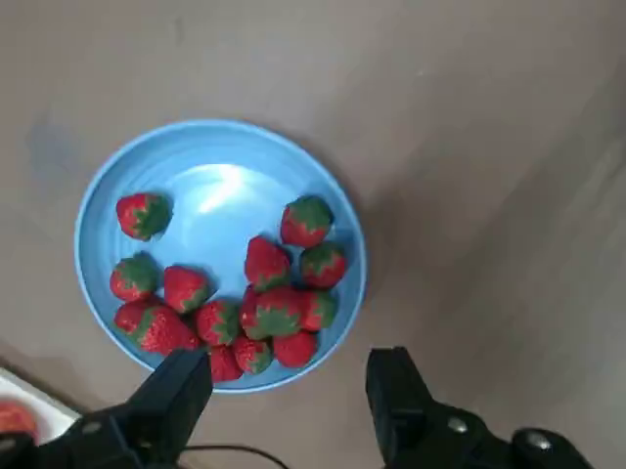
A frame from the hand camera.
Seen from the camera, the dark red strawberries located at x=265, y=313 lies at a depth of 0.24 m.
The camera sees the point at x=452, y=267 at a depth of 0.28 m.
In camera coordinates, the point at x=162, y=115 has a depth of 0.25 m.
From the viewpoint of this photo, the point at x=467, y=442 is 0.09 m away.
Of the point at x=236, y=429 and the blue plate located at x=211, y=161, the camera is farther from the point at x=236, y=429.
The distance between the lens and the point at x=402, y=389 is 0.11 m.
